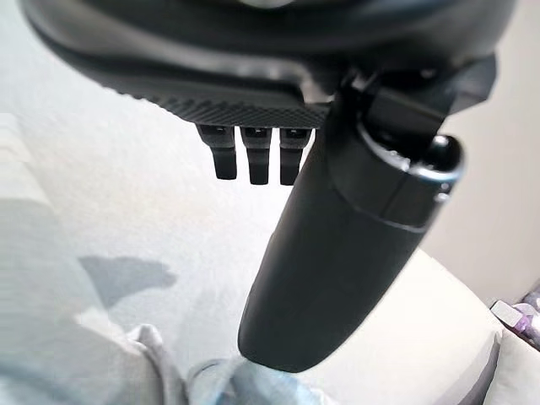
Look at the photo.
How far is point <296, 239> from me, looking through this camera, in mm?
66 mm.
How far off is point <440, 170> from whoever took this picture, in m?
0.049 m.
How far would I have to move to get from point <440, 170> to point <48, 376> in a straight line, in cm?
17.4 cm.
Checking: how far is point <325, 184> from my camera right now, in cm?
5.7 cm.
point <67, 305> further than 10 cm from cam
Yes.
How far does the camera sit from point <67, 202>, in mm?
239 mm.
